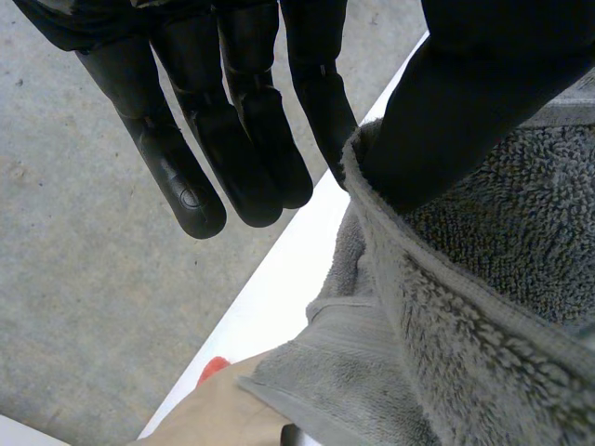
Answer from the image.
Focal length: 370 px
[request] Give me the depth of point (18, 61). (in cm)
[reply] 56.7
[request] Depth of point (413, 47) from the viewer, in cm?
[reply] 81.2
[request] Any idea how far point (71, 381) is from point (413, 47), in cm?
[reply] 94.1
